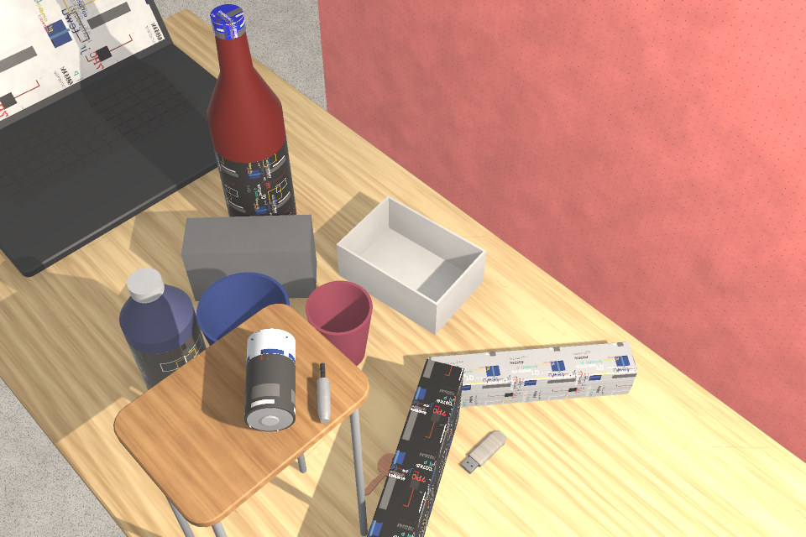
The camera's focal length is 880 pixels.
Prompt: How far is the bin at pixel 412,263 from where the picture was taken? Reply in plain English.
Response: It's roughly 997 mm from the lens.

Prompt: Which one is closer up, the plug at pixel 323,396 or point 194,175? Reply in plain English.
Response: The plug at pixel 323,396, by the look of it.

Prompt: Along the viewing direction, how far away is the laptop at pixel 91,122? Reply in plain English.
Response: That's 1128 mm.

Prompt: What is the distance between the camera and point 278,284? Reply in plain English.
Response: 840 mm, roughly.

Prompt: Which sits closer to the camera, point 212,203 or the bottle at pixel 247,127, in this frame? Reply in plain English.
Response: I'd say the bottle at pixel 247,127.

